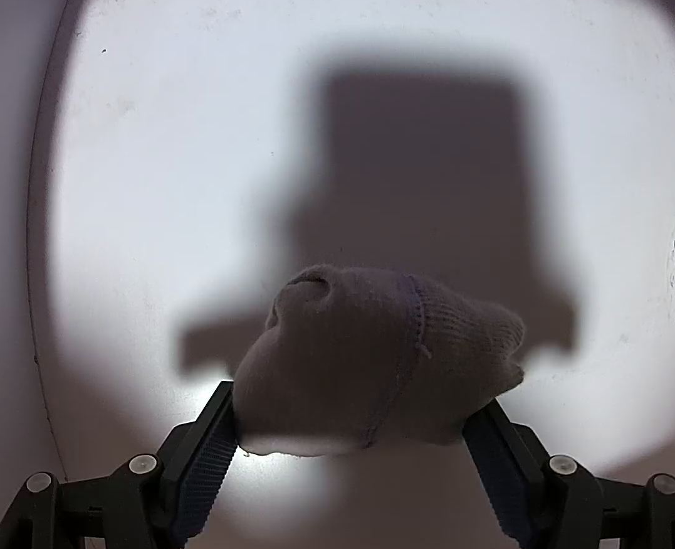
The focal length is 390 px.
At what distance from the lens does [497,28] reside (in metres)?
0.116

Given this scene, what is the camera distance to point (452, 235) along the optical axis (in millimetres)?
118

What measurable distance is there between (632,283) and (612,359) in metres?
0.031

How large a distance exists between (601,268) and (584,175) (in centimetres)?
3.5

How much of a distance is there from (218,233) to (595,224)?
0.434ft

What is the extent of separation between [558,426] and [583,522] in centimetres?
8.2

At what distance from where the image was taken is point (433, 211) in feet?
0.386

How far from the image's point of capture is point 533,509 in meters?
0.060

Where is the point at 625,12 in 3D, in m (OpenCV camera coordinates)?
(0.139, -0.130, 0.114)

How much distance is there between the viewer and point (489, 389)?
0.091 metres

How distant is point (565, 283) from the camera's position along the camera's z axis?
0.118 meters

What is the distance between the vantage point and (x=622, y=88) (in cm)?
11.6

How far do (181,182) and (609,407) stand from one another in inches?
7.11

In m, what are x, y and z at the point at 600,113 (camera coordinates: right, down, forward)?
(0.103, -0.064, 0.116)

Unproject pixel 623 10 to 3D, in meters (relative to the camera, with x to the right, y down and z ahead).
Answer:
(0.138, -0.131, 0.114)

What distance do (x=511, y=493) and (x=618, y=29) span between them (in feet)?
0.633

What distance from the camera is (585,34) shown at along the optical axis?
115 mm

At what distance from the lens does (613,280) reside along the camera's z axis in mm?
118
